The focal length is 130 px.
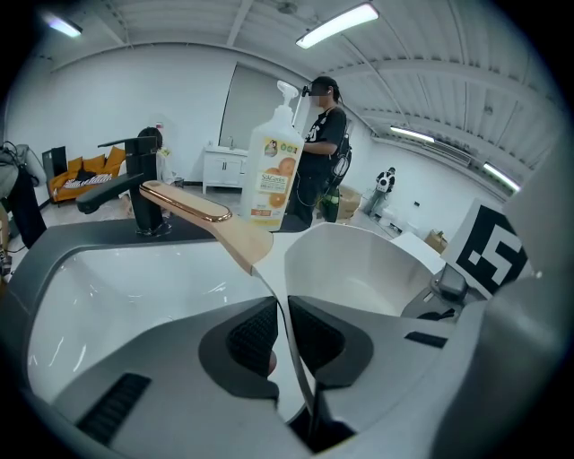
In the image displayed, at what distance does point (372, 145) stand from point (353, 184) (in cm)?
152.0

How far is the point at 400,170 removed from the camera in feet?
10.165

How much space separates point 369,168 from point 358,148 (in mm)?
844

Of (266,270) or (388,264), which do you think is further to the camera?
(388,264)

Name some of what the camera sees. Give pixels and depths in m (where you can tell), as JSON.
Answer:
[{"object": "orange-labelled soap bottle", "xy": [273, 175], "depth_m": 0.246}, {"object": "person", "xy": [323, 134], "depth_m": 0.800}, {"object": "black faucet", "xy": [135, 189]}]

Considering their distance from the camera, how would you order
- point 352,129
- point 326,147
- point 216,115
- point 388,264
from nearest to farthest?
point 388,264 < point 326,147 < point 216,115 < point 352,129

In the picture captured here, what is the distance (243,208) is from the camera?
0.276m

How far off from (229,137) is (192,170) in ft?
3.059

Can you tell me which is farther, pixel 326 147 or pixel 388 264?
pixel 326 147

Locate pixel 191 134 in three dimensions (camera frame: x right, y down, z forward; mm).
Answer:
(-1587, -1636, 1798)

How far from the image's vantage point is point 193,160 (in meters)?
2.056

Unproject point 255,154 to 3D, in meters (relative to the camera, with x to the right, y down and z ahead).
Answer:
(-0.049, -0.133, 0.221)

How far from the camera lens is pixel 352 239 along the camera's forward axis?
0.744 ft

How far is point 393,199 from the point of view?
3393 millimetres

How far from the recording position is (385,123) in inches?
102.70

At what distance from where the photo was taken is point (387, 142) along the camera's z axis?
10.392ft

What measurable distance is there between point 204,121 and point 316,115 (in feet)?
8.222

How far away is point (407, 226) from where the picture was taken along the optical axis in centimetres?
303.4
